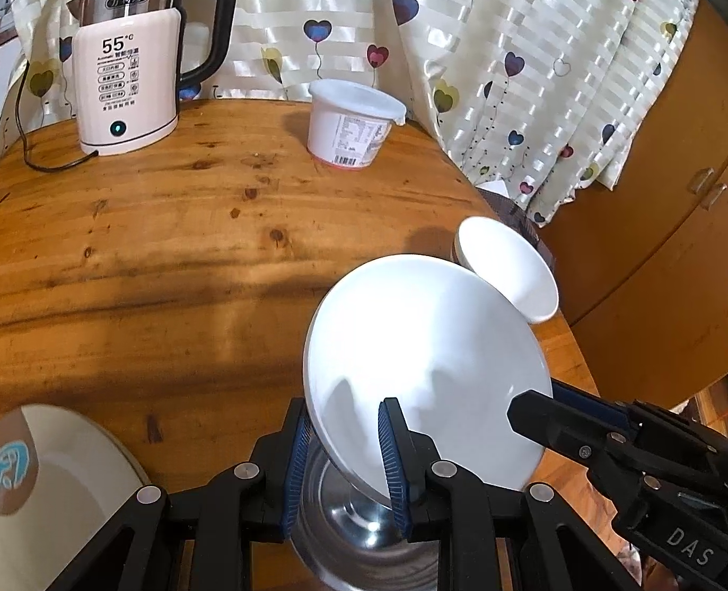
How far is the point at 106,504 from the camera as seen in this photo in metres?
0.096

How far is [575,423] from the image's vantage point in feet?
0.318

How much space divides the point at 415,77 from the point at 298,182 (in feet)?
1.058

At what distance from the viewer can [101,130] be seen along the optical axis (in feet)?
0.826

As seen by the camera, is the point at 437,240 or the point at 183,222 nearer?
the point at 183,222

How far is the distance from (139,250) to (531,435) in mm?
292

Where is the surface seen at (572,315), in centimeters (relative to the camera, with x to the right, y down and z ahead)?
(68.2, 4.9, 90.3)

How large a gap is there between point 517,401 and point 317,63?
59.4 cm

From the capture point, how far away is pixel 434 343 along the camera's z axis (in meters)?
0.160

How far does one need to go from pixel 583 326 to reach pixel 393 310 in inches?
39.43

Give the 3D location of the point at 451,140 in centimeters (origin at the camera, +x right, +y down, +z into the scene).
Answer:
(19.9, -35.0, 65.5)

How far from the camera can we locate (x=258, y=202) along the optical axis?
29.7 cm

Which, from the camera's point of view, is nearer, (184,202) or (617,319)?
(184,202)

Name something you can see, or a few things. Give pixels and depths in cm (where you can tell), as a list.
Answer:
- round wooden table (158, 267): 21.9 cm
- white bowl (423, 362): 15.9 cm
- white lidded tub (351, 124): 32.5 cm
- electric kettle (131, 71)
- steel bowl (370, 543): 14.2 cm

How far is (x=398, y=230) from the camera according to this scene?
33.7 cm

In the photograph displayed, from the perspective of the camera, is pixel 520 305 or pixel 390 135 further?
pixel 390 135

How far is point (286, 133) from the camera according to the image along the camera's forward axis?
401mm

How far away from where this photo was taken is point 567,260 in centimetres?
89.9
